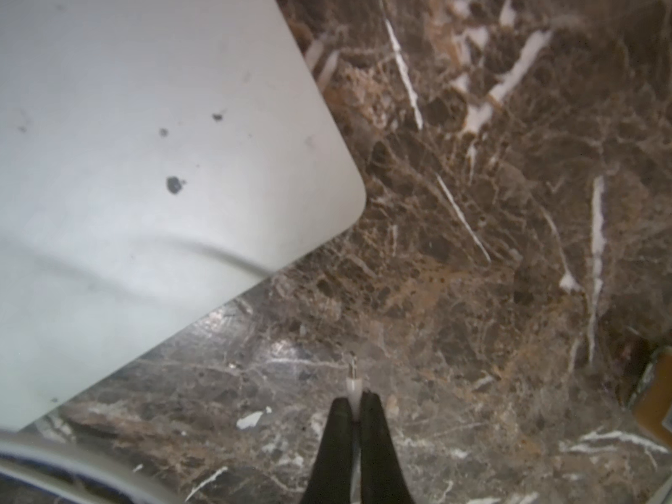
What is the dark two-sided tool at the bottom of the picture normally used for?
It looks like a gripper, which is normally used for grasping and picking things up.

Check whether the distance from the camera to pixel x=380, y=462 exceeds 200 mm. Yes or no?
No

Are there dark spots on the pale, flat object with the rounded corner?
Yes, there are a few dark spots on its surface.

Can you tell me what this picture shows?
It shows a brown marble-patterned surface with white veins, a pale flat panel with a rounded corner at the upper left, dark gripper fingers at the bottom, a pale curved strip at the lower left and part of an orange-brown object at the right edge.

